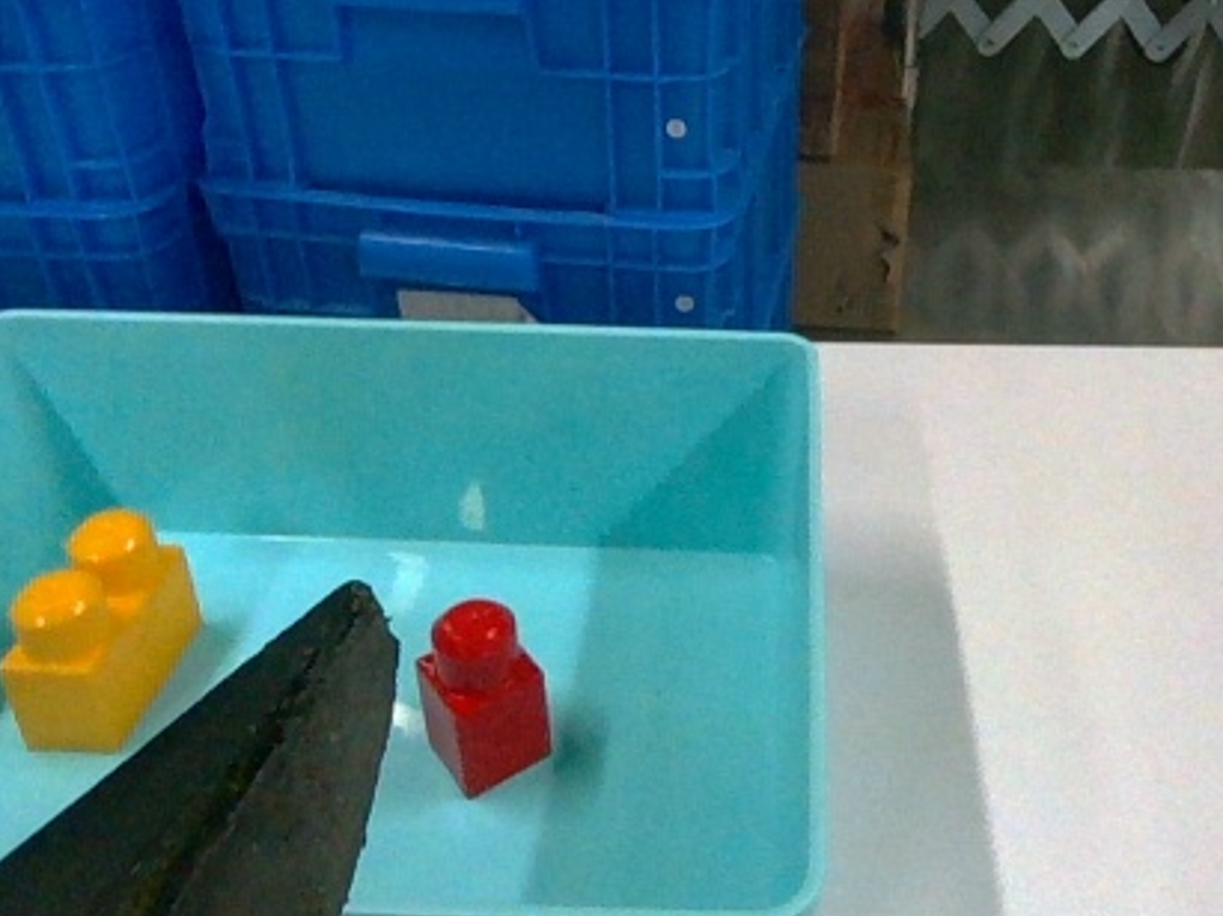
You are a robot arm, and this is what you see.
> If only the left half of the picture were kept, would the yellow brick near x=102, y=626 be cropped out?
No.
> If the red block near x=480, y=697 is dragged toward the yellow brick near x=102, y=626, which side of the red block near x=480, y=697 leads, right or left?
Left.
